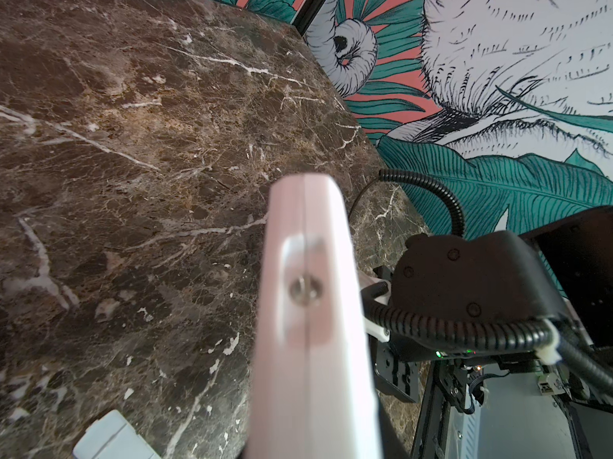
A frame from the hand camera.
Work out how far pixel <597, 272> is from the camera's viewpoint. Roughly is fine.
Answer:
5 inches
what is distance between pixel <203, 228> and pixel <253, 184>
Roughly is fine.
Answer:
4 inches
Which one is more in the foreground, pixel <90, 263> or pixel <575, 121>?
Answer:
pixel <90, 263>
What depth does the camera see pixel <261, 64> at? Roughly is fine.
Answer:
19 inches
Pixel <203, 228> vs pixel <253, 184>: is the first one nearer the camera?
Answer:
yes
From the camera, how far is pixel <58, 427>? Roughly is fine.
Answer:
7 inches
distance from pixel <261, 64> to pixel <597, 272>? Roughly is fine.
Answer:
21 inches
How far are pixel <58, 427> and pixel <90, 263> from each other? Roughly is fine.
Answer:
4 inches
